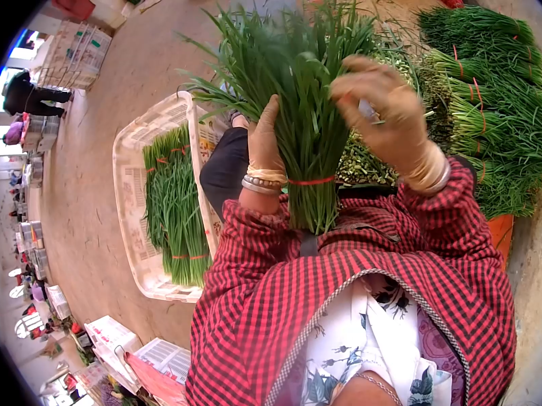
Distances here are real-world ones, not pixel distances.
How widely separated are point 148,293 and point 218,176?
1.945ft

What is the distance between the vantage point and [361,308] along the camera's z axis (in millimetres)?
183

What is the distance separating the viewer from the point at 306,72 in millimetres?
255

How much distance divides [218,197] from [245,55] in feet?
1.101

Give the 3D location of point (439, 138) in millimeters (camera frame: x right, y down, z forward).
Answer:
(582, -233, 524)

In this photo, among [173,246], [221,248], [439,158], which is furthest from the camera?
[173,246]

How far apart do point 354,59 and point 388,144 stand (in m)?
0.104

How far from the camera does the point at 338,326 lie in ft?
0.596

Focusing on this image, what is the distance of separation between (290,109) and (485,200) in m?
0.872

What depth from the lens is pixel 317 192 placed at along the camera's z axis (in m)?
0.347

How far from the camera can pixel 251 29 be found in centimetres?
24.1

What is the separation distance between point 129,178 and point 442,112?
4.076 ft

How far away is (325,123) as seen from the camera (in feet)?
0.911

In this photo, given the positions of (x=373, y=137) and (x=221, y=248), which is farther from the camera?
(x=221, y=248)

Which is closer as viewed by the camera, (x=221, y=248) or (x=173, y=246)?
(x=221, y=248)

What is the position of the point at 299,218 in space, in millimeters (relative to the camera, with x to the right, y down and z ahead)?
(53, 29, 388)

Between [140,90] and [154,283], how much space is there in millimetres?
1290

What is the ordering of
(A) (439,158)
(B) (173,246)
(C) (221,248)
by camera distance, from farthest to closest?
(B) (173,246), (C) (221,248), (A) (439,158)

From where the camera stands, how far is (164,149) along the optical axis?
2.631ft

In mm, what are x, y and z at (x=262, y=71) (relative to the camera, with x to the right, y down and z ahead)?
(-17, -192, 260)

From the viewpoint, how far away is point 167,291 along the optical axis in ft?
2.240

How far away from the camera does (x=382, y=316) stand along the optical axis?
17.4 centimetres
